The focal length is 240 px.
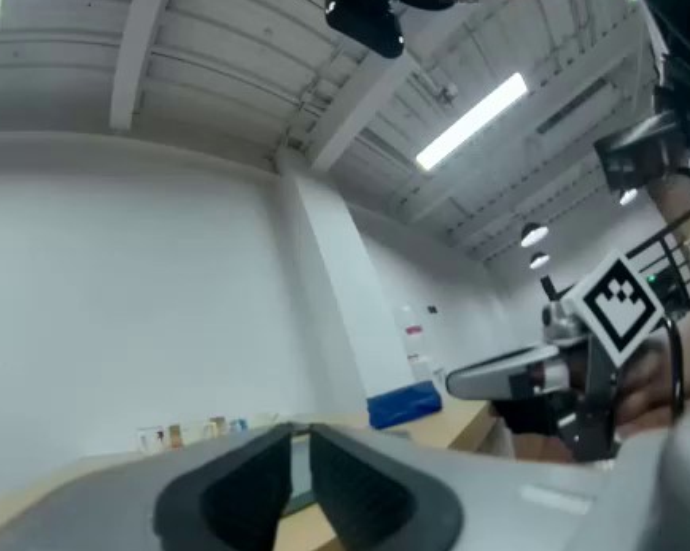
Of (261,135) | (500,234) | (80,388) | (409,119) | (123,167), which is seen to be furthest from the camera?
(500,234)

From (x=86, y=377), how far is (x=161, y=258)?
69.4 cm

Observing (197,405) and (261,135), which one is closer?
(197,405)

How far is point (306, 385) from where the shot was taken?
1.256 m

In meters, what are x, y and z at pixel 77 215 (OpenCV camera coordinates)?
(-1.339, -0.385, 0.756)

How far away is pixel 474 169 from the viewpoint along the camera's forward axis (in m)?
3.232

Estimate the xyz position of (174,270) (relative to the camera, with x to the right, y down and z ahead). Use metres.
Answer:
(-0.869, -0.048, 1.034)

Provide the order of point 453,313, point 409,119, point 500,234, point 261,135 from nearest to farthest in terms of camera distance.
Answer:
point 261,135
point 409,119
point 453,313
point 500,234

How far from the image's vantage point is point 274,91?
1596mm

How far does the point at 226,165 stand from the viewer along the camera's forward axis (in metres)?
1.637

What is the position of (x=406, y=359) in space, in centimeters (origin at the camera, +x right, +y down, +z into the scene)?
(42.4, 55.0, 156.7)

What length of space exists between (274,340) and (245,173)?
4.462 feet

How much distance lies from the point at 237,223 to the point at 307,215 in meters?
0.491

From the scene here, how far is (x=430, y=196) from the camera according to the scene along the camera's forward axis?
136.90 inches

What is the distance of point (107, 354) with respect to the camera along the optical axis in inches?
25.25

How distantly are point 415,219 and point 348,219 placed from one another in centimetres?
195.1

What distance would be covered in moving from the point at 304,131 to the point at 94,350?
2.273 m

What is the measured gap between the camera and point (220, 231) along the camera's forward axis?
1.355 meters

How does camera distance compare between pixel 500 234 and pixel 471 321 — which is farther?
pixel 500 234

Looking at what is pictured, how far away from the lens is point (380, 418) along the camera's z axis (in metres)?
0.420

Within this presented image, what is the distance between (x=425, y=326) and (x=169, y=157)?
2817 mm

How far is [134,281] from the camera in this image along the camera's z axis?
861 millimetres

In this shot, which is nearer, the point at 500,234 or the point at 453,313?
the point at 453,313
